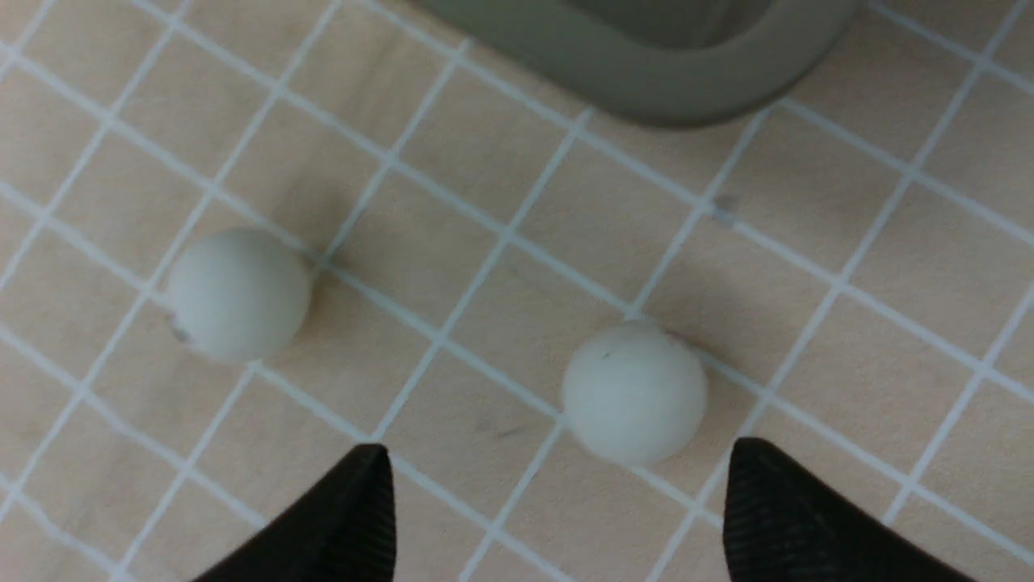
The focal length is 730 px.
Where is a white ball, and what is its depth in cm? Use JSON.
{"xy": [633, 378], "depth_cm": 18.9}
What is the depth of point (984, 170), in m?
0.221
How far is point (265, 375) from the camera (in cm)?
24.0
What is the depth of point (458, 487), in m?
0.230
